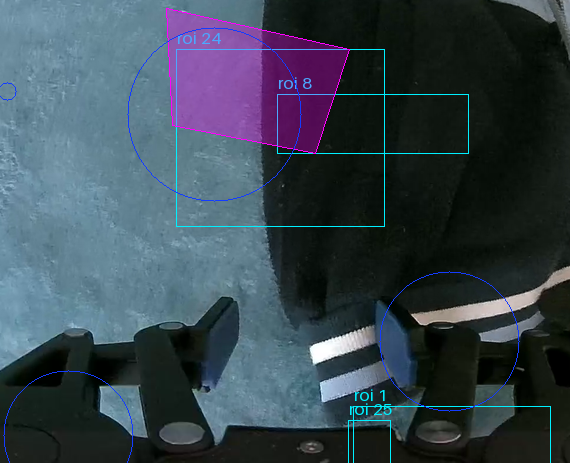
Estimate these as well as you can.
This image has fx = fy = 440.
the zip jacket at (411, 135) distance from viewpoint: 19.5 cm.
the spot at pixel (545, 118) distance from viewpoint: 19.7 cm.
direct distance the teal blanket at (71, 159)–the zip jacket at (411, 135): 16.3 cm.
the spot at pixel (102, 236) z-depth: 18.7 cm.
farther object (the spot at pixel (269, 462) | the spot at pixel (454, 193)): The spot at pixel (454, 193).
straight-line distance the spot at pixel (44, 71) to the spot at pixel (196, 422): 21.0 cm.
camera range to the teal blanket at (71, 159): 19.1 cm.
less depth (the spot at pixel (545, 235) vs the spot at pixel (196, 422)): The spot at pixel (196, 422).
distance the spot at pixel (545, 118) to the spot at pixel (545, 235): 6.4 cm.
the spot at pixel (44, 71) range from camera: 19.8 cm.
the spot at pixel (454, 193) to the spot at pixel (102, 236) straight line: 16.3 cm.
